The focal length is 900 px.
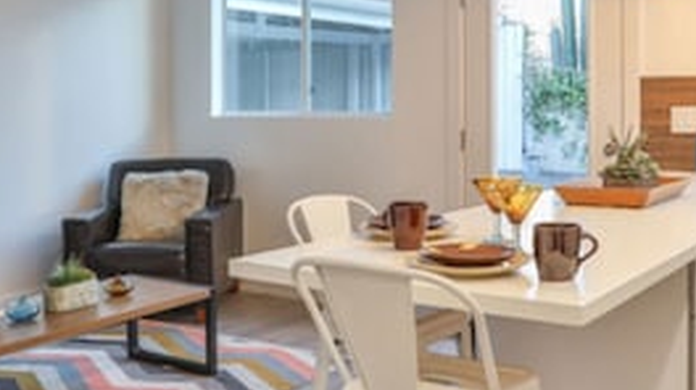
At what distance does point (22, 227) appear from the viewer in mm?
5625

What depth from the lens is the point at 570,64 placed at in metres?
4.61

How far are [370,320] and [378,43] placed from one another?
386 centimetres

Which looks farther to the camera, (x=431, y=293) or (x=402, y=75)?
(x=402, y=75)

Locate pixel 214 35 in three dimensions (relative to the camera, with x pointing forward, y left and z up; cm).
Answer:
(616, 90, 110)

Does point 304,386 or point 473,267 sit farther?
point 304,386

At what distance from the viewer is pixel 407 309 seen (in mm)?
1672

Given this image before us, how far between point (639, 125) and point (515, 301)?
9.75 feet

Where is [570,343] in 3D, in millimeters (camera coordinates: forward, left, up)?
(2322, -576, -379)

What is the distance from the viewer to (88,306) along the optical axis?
12.6ft

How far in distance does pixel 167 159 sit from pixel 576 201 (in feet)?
11.8

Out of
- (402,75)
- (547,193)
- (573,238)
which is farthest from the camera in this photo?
(402,75)

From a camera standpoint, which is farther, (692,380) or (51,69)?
(51,69)

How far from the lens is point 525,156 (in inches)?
191

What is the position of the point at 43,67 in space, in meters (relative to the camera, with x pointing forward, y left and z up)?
(5.63, 1.85, 0.80)

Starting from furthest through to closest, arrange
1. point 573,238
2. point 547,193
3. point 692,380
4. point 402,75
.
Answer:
point 402,75 → point 547,193 → point 692,380 → point 573,238

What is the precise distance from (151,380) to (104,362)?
41 cm

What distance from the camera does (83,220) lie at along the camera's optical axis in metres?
5.35

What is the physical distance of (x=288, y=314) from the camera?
5.38 meters

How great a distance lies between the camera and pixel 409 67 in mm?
5182

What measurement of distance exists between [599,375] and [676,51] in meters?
2.49

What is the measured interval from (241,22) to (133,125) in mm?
1014

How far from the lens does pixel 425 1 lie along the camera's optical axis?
16.6 ft
